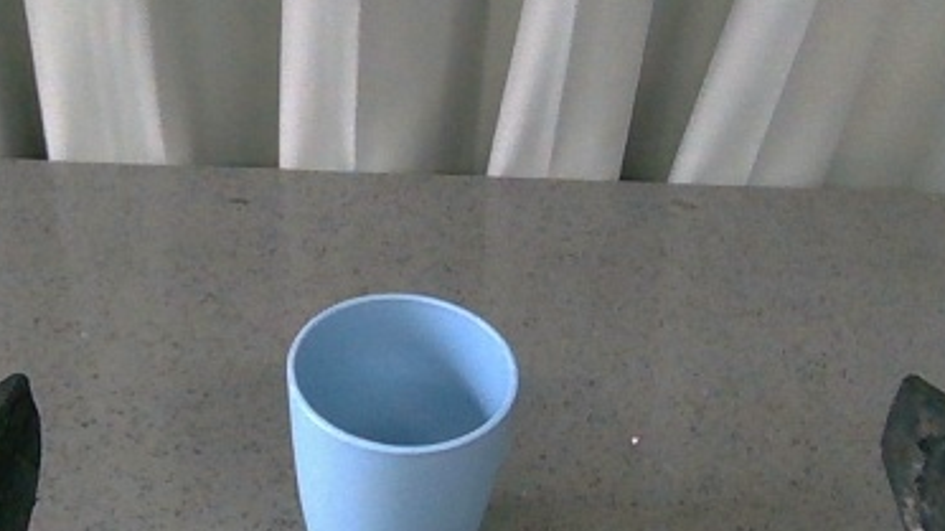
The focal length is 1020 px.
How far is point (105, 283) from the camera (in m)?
0.56
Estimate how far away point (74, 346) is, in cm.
51.3
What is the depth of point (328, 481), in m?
0.34
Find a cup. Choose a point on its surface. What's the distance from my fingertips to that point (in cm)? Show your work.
Where the fingertips would meet: at (446, 414), depth ≈ 10.2 cm
Cup: at (400, 377), depth ≈ 39.5 cm
Ahead = object depth − fingertip depth = 39.5 − 10.2 = 29.3 cm
Right of the fingertips ≈ 0.7 cm
Down from the fingertips ≈ 4.7 cm
Distance = √(ahead² + right² + down²) = √(29.3² + 0.7² + 4.7²) = 29.7 cm
